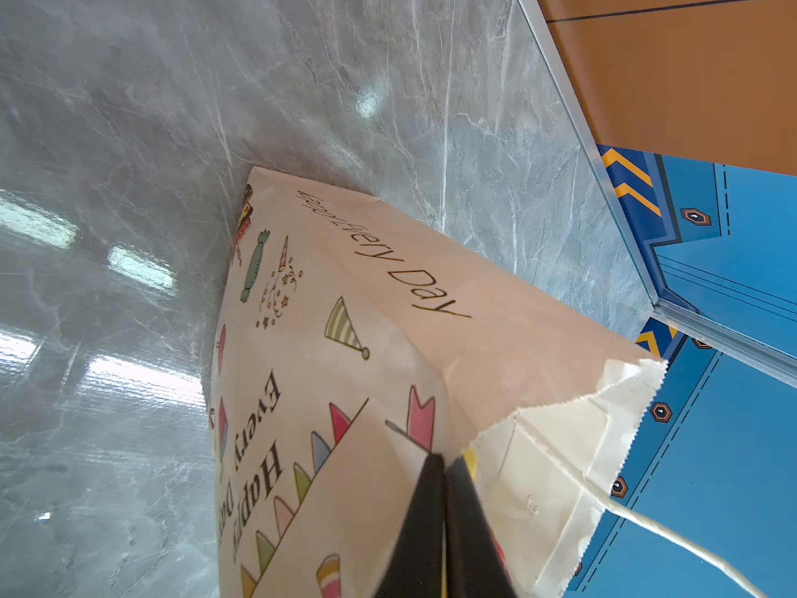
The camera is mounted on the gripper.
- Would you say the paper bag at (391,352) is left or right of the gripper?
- left
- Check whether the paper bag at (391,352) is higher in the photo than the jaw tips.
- yes
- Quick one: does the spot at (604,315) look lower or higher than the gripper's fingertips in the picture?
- higher
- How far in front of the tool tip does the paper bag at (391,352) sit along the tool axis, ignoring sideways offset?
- approximately 1.2 in
